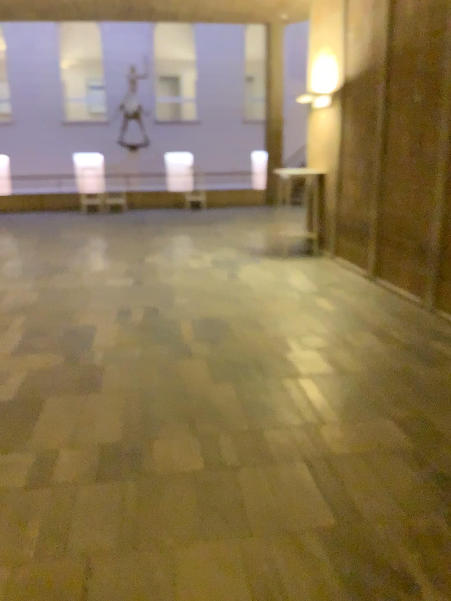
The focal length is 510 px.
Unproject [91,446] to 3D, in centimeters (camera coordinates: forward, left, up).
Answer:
(253, 66, -76)

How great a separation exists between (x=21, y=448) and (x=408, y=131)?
4.13m

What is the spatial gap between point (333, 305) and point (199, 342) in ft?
5.09

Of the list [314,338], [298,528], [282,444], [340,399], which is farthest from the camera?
[314,338]

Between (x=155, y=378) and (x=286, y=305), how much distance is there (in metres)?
1.90

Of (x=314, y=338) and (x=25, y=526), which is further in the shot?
(x=314, y=338)

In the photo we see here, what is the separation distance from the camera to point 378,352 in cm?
370

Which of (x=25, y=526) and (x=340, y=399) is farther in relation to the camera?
(x=340, y=399)

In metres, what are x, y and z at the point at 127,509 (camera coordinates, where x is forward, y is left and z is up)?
(2.07, 0.40, -0.87)

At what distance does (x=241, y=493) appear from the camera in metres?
2.16

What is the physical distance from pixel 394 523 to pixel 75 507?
127 centimetres

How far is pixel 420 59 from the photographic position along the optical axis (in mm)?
4426

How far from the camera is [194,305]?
15.9ft

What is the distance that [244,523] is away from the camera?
6.51 feet

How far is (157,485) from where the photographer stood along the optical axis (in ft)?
7.27

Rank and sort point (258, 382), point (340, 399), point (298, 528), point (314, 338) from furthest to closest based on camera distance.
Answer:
point (314, 338) → point (258, 382) → point (340, 399) → point (298, 528)

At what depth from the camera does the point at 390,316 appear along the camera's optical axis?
4496 mm

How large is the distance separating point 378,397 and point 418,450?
1.89 ft

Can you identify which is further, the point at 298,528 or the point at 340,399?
the point at 340,399

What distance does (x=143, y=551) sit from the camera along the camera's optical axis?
6.08 ft

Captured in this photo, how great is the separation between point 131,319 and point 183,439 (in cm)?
206

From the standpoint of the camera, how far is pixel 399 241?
4961 millimetres

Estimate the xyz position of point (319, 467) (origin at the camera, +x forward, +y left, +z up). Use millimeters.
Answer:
(2340, -435, -794)
